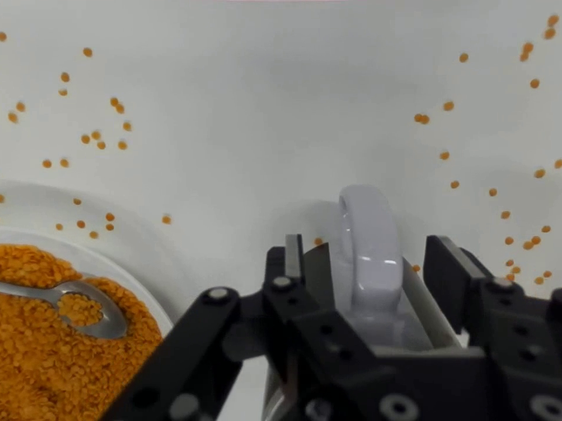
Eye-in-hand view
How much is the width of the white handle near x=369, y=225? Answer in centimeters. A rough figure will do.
That'd be about 2 centimeters.
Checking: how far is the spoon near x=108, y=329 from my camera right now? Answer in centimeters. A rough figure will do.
It's roughly 23 centimeters from the lens.
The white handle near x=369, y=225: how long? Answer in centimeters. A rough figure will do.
around 5 centimeters
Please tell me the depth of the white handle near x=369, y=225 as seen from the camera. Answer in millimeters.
Somewhere near 148 millimeters.
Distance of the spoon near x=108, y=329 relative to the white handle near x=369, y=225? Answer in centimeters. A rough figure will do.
Looks like 17 centimeters.
